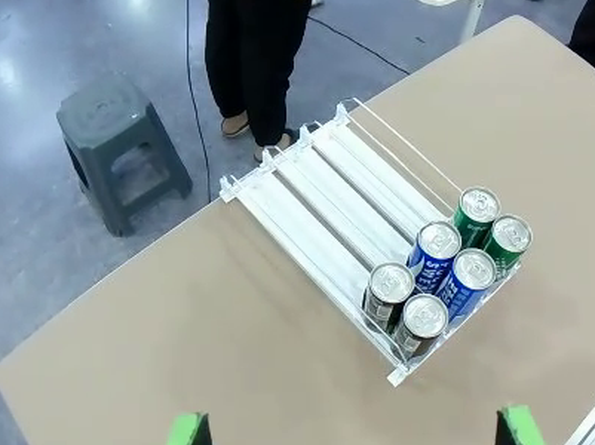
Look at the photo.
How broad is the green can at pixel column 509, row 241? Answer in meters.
0.045 m
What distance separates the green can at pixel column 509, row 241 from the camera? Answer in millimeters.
619 mm
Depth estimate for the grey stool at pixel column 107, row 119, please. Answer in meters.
1.407 m
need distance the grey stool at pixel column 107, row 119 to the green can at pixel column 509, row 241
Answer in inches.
49.5 in
